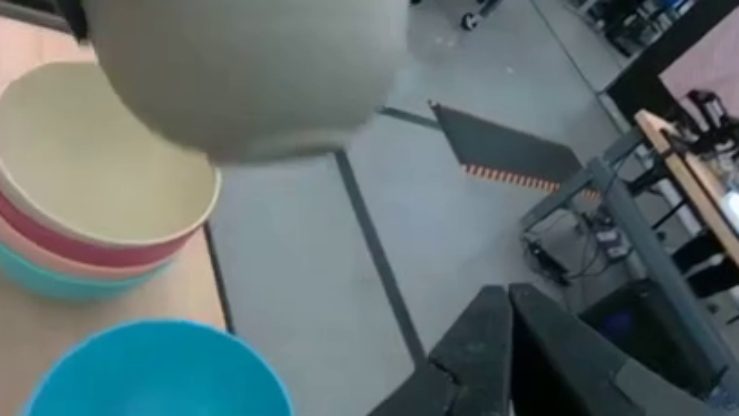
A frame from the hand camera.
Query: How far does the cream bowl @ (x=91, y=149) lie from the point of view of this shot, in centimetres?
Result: About 48.0 cm from the camera.
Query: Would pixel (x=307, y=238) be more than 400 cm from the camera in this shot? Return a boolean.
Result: False
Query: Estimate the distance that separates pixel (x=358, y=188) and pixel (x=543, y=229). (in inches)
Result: About 44.5 in apart.
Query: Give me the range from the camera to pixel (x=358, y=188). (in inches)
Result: 89.2 in.
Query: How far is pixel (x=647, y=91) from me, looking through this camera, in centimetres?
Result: Roughly 449.4 cm from the viewpoint.
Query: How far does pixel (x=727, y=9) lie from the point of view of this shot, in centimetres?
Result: Roughly 401.1 cm from the viewpoint.
